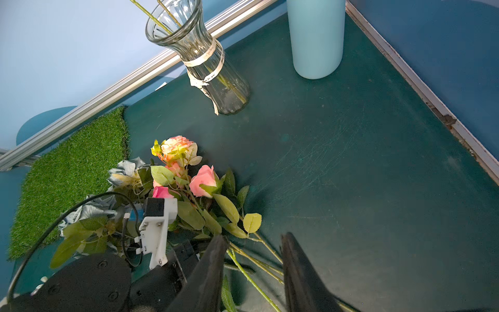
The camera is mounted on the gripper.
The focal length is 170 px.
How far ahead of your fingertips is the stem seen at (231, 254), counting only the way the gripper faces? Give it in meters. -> 0.145 meters forward.
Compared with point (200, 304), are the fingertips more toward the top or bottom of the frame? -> The fingertips are nearer the top of the frame than point (200, 304).
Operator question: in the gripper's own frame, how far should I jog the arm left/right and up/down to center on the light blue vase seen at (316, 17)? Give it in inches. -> Move 3.8 inches right and 5.3 inches up.
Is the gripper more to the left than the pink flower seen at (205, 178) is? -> No
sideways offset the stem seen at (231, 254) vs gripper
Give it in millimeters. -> Something like 39 millimeters left.
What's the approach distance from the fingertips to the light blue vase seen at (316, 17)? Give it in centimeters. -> About 26.0 centimeters, forward only.
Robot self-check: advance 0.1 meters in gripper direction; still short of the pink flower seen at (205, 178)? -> Yes
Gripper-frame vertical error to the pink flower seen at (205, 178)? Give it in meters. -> Move the gripper 0.120 meters down.
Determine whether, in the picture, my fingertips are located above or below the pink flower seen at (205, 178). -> In the picture, the fingertips are below the pink flower seen at (205, 178).
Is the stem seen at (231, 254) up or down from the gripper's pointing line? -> Move the gripper down.
